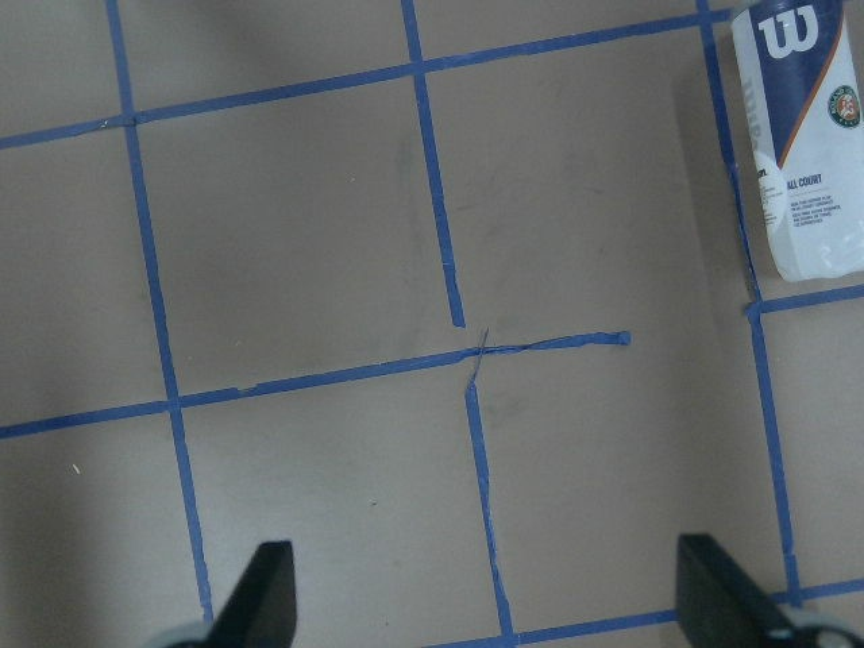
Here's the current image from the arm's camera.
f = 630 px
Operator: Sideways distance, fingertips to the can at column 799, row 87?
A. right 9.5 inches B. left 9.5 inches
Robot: A
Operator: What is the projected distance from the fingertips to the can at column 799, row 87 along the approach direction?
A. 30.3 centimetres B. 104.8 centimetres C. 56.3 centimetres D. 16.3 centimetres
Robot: A
